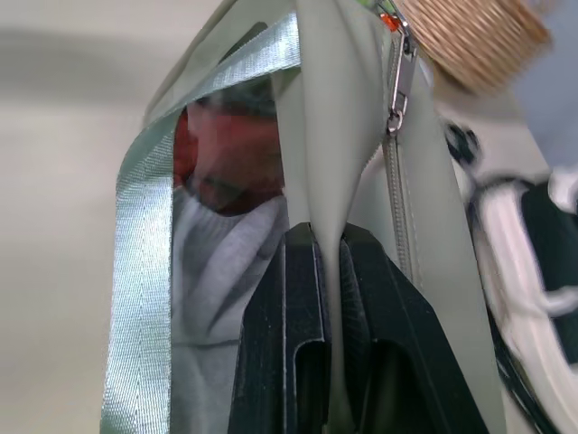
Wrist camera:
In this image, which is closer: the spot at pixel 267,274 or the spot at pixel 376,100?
the spot at pixel 267,274
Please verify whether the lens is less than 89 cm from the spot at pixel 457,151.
yes
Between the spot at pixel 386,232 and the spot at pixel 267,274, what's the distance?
4.4 cm
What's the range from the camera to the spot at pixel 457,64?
43.5 cm
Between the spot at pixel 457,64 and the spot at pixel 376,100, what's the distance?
40.9 cm
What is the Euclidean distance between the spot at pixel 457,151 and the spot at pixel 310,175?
42.4 cm
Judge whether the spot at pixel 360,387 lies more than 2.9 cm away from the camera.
yes
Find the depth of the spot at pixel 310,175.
8.9 cm
